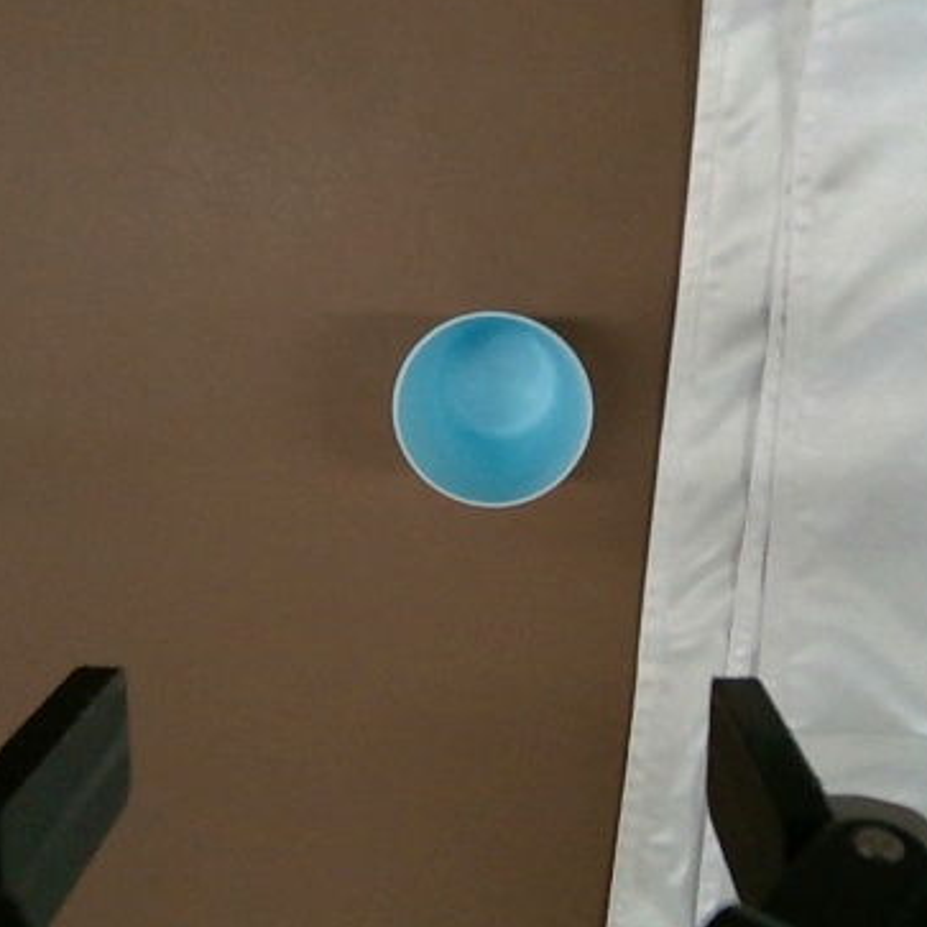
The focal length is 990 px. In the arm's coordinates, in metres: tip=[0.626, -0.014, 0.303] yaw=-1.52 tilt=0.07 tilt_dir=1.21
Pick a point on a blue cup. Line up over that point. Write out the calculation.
Blue cup: pixel (494, 399)
Going straight down, the gripper lands at: (500, 444)
Gap right in the image ≈ -0.003 m
Gap up in the image ≈ 0.019 m
Image right, in the arm's axes = (cos(yaw), sin(yaw)) = (cos(-1.52), sin(-1.52)) = (0.051, -0.999)
Image up, in the arm's axes = (-sin(yaw), cos(yaw)) = (0.999, 0.051)
Move = gap right × image right + gap up × image up = -0.003 × (0.051, -0.999) + 0.019 × (0.999, 0.051) = (0.019, 0.004) m
New position = tip + move = (0.626, -0.014) + (0.019, 0.004) = (0.645, -0.010) m
Length of the move = √(0.019² + 0.004²) = 0.019 m
Lined up before the move (within 0.02 m)? 0.019 < 0.02, so yes
